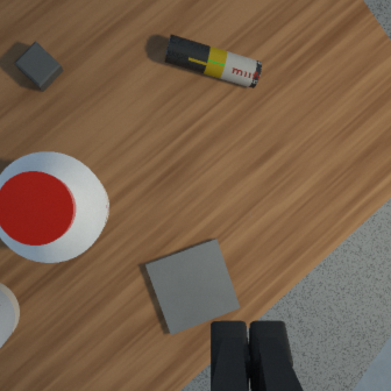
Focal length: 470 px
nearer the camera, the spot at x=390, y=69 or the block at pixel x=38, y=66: block at pixel x=38, y=66
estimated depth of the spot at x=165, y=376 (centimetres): 33
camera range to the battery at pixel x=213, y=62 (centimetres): 33
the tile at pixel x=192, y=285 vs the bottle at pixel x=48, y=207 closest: bottle
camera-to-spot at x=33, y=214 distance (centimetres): 19
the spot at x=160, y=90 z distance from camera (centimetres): 34
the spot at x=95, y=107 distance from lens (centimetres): 33
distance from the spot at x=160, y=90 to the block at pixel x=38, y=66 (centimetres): 8
